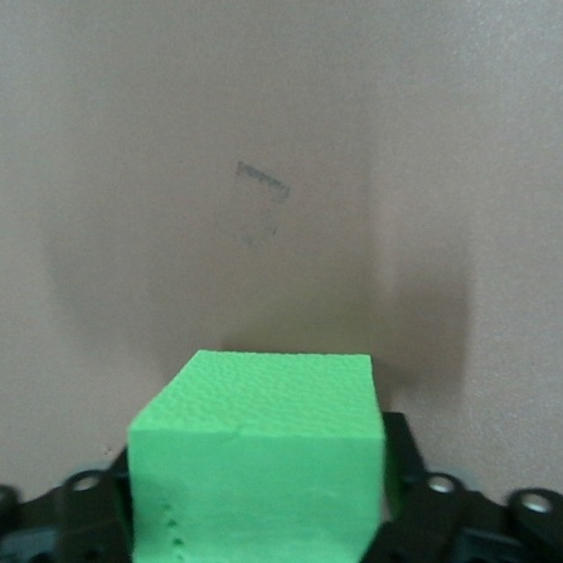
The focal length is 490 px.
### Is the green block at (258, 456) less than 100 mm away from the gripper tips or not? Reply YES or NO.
YES.

